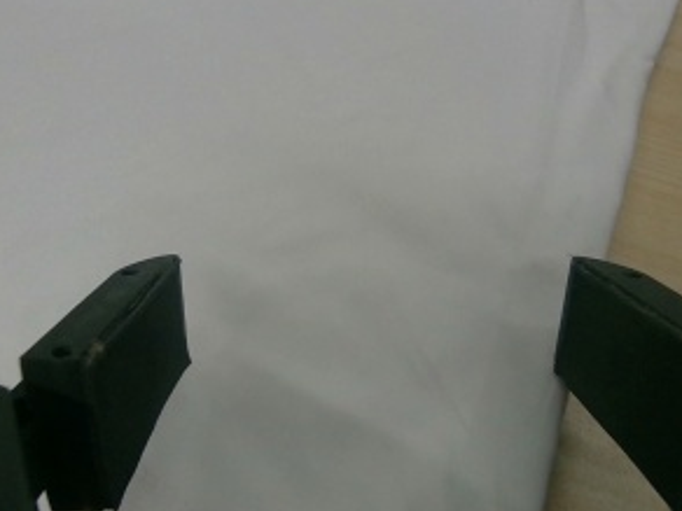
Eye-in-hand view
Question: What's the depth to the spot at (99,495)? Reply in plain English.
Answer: Depth: 7 cm.

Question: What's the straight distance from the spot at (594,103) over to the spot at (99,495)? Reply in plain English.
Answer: Close to 18 cm.

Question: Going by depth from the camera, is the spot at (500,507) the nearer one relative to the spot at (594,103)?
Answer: Yes

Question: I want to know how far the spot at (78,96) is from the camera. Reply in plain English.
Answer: That's 17 cm.

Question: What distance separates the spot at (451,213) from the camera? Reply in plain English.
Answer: Approximately 15 cm.

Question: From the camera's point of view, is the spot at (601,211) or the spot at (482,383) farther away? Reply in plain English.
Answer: The spot at (601,211) is the more distant one.

